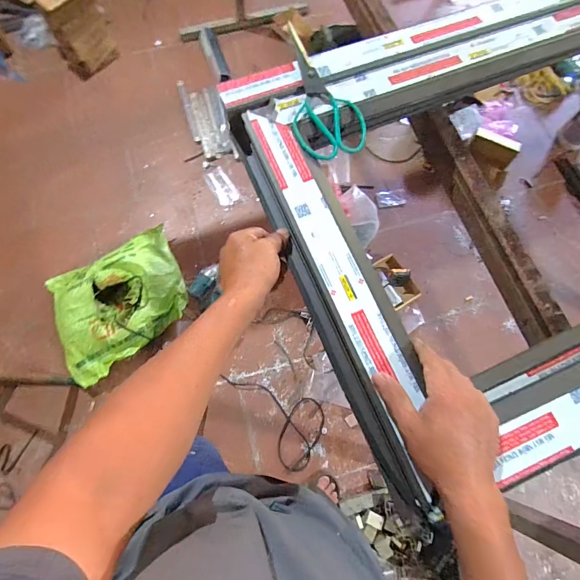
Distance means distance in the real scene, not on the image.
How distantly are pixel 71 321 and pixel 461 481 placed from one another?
1251mm

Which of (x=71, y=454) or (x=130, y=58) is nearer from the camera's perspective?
(x=71, y=454)

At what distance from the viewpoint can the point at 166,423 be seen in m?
0.31

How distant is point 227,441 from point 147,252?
71.0 centimetres

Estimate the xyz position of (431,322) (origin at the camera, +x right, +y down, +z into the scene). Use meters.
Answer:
(0.540, 0.125, 1.410)

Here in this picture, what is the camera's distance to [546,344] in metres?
0.50

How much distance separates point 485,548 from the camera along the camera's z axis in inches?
12.43

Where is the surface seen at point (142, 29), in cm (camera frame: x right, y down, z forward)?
(-70.3, -124.5, 176.8)

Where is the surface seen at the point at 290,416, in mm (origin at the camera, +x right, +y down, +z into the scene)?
(1, 431, 1264)

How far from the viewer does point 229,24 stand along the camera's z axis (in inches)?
67.68

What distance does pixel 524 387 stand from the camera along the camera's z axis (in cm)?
44.1

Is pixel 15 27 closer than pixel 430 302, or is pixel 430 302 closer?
pixel 430 302

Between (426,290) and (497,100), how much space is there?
37.32 inches

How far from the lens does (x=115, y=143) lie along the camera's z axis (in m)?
1.60

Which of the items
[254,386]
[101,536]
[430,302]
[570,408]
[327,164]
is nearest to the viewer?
[101,536]

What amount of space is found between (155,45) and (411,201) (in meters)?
1.46

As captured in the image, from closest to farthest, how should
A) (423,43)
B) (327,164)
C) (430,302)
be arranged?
(423,43) < (430,302) < (327,164)

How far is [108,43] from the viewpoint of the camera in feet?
5.70

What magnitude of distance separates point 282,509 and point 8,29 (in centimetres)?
233.3

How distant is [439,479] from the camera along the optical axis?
345 millimetres

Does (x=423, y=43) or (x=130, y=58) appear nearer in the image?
(x=423, y=43)

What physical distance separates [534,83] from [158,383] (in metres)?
2.06

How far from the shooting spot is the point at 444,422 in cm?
34.8
